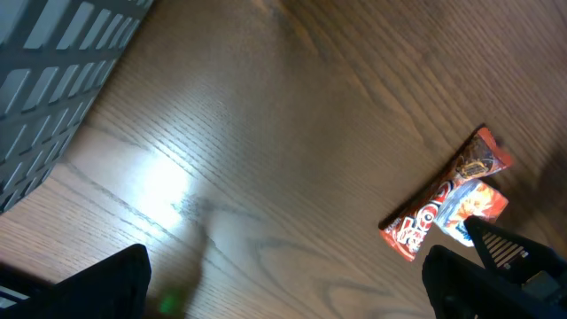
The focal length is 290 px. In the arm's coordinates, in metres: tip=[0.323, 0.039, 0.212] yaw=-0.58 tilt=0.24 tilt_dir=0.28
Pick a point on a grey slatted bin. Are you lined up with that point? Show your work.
Grey slatted bin: at (66, 36)
Going straight down, the gripper lands at: (252, 134)
Offset right in the image ~ -0.102 m
Offset up in the image ~ 0.079 m
Image right, in the arm's axes = (cos(yaw), sin(yaw)) = (cos(-0.58), sin(-0.58)) = (0.836, -0.548)
Image up, in the arm's axes = (-sin(yaw), cos(yaw)) = (0.548, 0.836)
Move = offset right * image right + offset up * image up = -0.102 * (0.836, -0.548) + 0.079 * (0.548, 0.836) = (-0.042, 0.122) m
Goal = tip + move = (0.323, 0.039) + (-0.042, 0.122) = (0.281, 0.161) m
Length of the move = sqrt((-0.042)**2 + 0.122**2) = 0.129 m
Lined up (within 0.02 m)? 0.129 >= 0.02, so no
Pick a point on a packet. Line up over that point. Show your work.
Packet: at (479, 159)
Going straight down, the gripper lands at: (252, 134)
Offset right in the image ~ 0.254 m
Offset up in the image ~ -0.027 m
Image right, in the arm's axes = (cos(yaw), sin(yaw)) = (cos(-0.58), sin(-0.58)) = (0.836, -0.548)
Image up, in the arm's axes = (-sin(yaw), cos(yaw)) = (0.548, 0.836)
Move = offset right * image right + offset up * image up = 0.254 * (0.836, -0.548) + (-0.027) * (0.548, 0.836) = (0.198, -0.162) m
Goal = tip + move = (0.323, 0.039) + (0.198, -0.162) = (0.521, -0.123) m
Length of the move = sqrt(0.198**2 + (-0.162)**2) = 0.256 m
Lined up before the move (within 0.02 m)? 0.256 >= 0.02, so no
